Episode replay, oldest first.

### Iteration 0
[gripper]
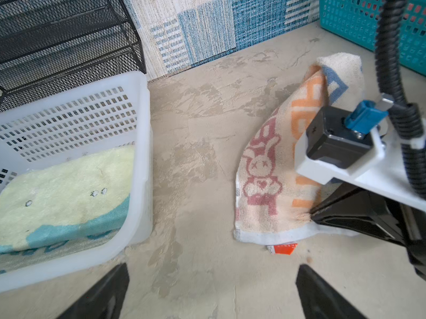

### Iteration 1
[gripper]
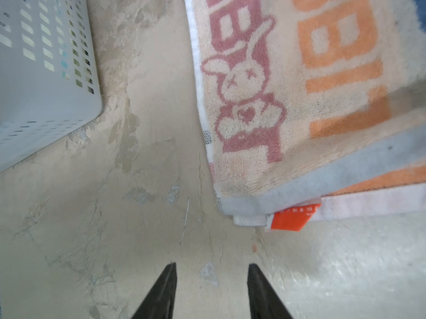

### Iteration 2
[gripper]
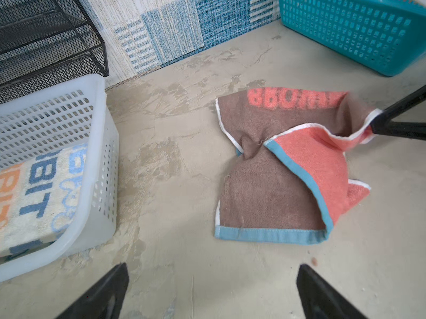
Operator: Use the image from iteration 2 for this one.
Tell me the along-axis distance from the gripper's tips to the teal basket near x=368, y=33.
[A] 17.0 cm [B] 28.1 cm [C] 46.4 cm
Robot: [B] 28.1 cm
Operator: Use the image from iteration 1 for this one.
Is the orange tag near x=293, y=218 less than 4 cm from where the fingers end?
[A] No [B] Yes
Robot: [A] No
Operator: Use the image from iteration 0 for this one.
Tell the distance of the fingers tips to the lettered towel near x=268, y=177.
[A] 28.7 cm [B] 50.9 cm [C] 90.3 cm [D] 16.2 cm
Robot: [D] 16.2 cm
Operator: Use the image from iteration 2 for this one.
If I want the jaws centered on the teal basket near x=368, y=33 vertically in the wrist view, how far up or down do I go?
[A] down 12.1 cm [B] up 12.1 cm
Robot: [B] up 12.1 cm
